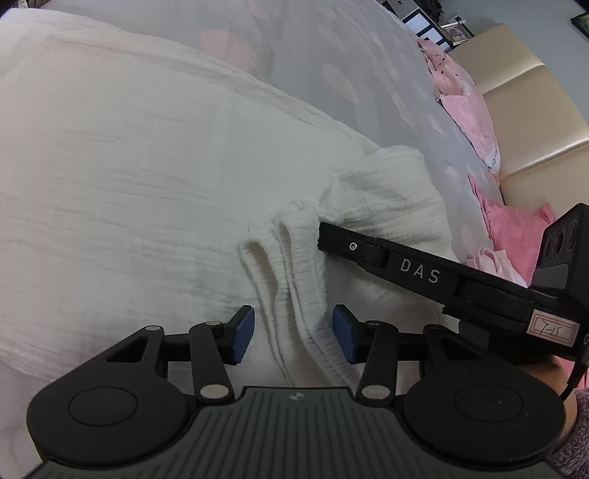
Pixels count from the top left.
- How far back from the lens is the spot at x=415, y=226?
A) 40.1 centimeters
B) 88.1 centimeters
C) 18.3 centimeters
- C
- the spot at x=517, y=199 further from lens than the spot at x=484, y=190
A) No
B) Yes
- B
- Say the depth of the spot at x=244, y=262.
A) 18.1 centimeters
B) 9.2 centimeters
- A
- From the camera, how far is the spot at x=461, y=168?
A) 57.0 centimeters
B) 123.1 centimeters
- A
